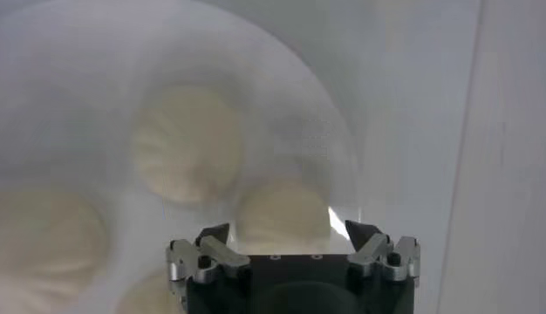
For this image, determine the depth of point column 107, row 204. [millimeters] The depth is 199 millimeters.
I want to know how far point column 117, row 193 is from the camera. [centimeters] Its depth is about 20.1 centimeters.
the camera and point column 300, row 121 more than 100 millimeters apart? yes
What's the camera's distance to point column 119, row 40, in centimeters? It's 18.6 centimeters away.
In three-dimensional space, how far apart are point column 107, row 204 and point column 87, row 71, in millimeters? Looks like 89 millimeters.
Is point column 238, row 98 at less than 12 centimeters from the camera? no
